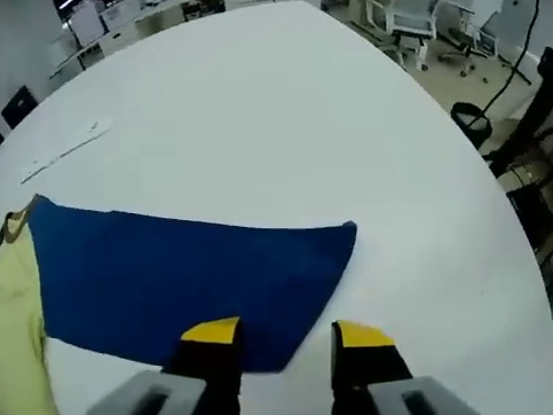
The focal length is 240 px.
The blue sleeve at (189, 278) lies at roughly 0.156 m from the camera.
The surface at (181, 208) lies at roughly 0.192 m from the camera.
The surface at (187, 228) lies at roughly 0.178 m from the camera.
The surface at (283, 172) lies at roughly 0.199 m from the camera.
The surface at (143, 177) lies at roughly 0.219 m from the camera.
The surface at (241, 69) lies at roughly 0.315 m from the camera.
